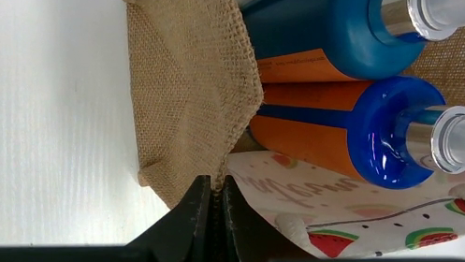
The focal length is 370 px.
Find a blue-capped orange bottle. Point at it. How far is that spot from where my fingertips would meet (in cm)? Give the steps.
Where the fingertips would meet: at (214, 185), depth ≈ 14.9 cm
Blue-capped orange bottle: at (387, 132), depth ≈ 16.5 cm
Forward = object depth − fingertip depth = 16.5 − 14.9 = 1.6 cm
Right of the fingertips ≈ 7.9 cm
Down from the fingertips ≈ -2.2 cm
Distance = √(forward² + right² + down²) = √(1.6² + 7.9² + (-2.2)²) = 8.4 cm
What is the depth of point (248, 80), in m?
0.126
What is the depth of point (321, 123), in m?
0.189
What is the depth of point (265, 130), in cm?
24.2
